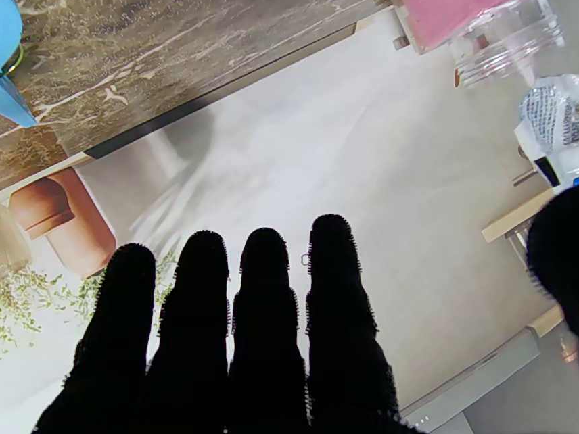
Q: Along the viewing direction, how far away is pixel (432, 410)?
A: 26.3 in
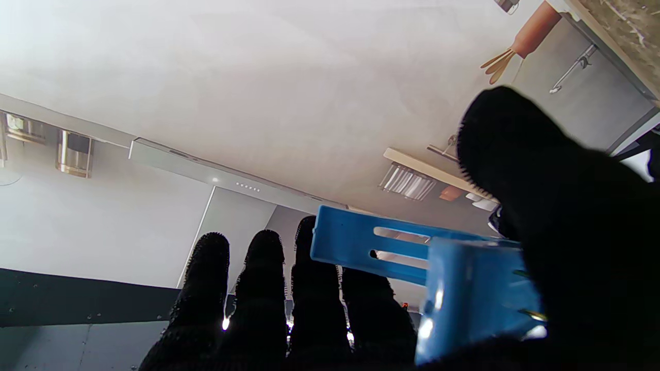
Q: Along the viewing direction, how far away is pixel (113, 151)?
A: 23.6 in
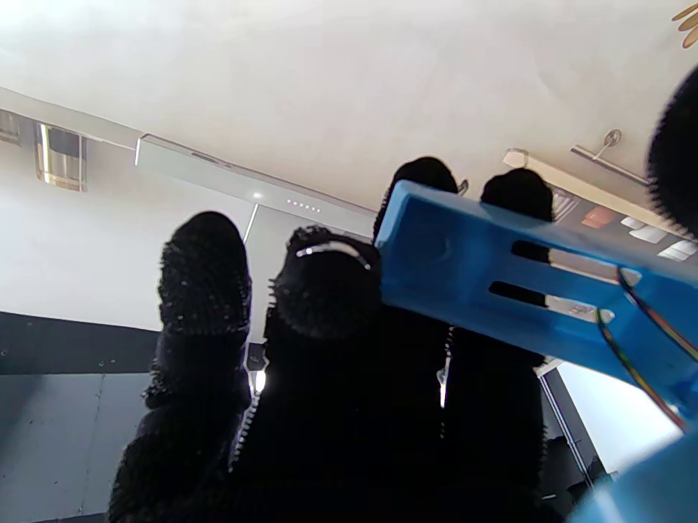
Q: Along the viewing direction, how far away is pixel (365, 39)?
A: 21.2 in
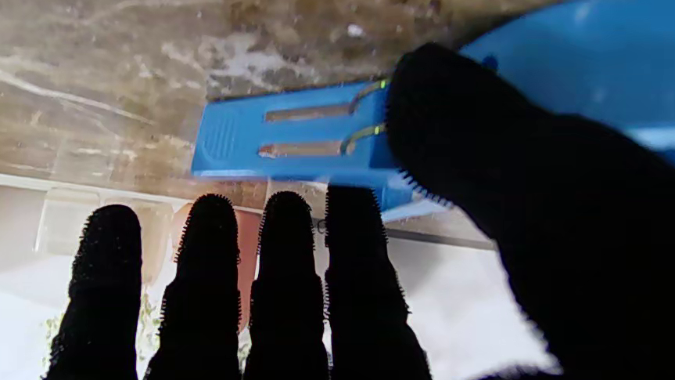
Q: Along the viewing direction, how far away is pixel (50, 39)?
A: 4.3 in
